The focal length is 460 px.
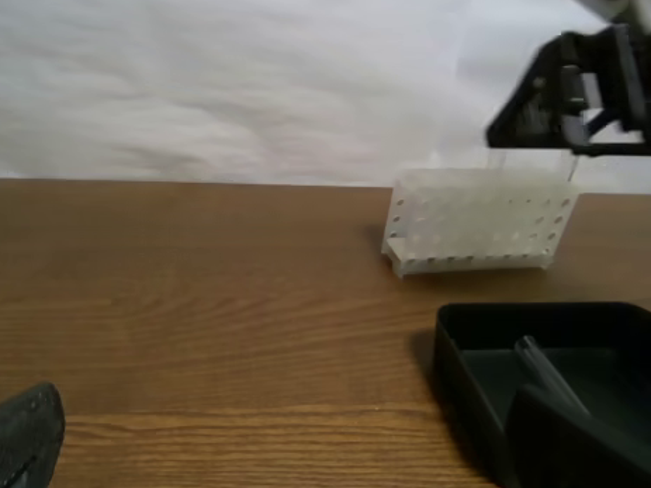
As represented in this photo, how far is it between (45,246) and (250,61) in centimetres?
31.8

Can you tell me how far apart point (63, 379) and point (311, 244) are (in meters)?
0.280

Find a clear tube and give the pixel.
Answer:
(540, 370)

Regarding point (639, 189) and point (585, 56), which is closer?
point (585, 56)

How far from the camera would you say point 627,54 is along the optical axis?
0.276m

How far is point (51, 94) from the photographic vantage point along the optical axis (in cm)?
52.7

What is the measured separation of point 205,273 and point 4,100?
14.05 inches

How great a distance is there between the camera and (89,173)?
0.585 meters

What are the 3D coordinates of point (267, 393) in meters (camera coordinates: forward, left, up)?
(0.320, 0.041, -0.105)

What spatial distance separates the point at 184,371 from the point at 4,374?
0.414 ft

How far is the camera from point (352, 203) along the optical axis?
0.608 metres

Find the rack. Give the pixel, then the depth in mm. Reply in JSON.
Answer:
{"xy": [481, 221], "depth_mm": 458}

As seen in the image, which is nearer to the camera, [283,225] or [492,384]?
[492,384]

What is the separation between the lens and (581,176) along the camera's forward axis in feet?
2.360

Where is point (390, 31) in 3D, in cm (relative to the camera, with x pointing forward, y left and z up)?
(56.1, -7.7, 25.8)

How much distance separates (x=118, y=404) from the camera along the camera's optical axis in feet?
0.960

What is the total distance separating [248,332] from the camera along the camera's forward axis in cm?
37.0

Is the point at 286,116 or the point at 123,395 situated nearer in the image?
the point at 123,395

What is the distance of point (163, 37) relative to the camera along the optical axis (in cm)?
51.8

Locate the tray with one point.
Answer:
(468, 370)

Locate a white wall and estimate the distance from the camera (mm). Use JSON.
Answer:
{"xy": [152, 75], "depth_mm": 537}
